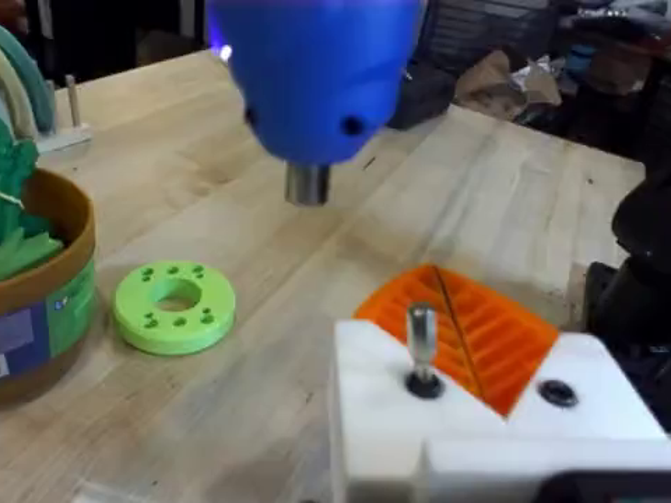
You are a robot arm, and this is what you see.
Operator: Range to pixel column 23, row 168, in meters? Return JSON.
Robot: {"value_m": 0.32}
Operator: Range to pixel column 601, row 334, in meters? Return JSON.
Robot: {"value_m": 0.44}
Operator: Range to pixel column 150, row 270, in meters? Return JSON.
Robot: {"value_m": 0.39}
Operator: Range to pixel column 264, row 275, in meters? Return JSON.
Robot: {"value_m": 0.44}
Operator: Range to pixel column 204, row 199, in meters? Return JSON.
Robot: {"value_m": 0.53}
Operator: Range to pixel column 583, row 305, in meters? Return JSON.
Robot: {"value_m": 0.49}
